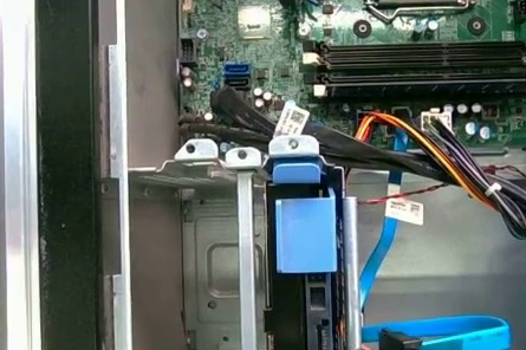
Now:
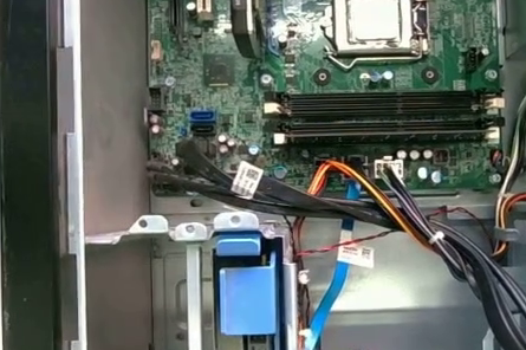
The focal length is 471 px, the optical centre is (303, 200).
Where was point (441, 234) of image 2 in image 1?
[498, 186]
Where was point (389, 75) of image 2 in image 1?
[434, 25]
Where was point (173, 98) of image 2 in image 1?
[205, 52]
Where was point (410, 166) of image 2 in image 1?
[457, 121]
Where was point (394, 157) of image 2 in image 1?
[441, 110]
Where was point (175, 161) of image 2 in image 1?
[208, 116]
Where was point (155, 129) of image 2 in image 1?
[187, 82]
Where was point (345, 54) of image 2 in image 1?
[387, 4]
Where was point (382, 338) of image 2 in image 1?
[425, 307]
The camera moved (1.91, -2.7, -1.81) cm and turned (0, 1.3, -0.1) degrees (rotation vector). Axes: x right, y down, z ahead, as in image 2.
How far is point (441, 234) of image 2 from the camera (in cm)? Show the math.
Same point in image 1: (498, 186)
Lens distortion: small
Corrected for the turn = (498, 186) rotated by (0, -1.3, 0.1) degrees = (486, 186)
Parallax in y = 186 − 234 = -48 px
Pixels from centre = 186 − 200 = -14 px
Depth = (focal length × move down − pixels from centre × move ahead) / parallax = (471 × (-2.7) − (-14) × (-1.81)) / (-48) = (-1271.7 − 25.34) / (-48) = -1297.04 / (-48) = 27.0 cm
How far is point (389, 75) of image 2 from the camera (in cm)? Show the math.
Same point in image 1: (434, 25)
Lens distortion: small
Corrected for the turn = (434, 25) rotated by (0, -1.3, 0.1) degrees = (423, 26)
Parallax in y = 26 − 75 = -49 px
Pixels from centre = 26 − 200 = -174 px
Depth = (focal length × move down − pixels from centre × move ahead) / parallax = (471 × (-2.7) − (-174) × (-1.81)) / (-49) = (-1271.7 − 314.94) / (-49) = -1586.64 / (-49) = 32.4 cm
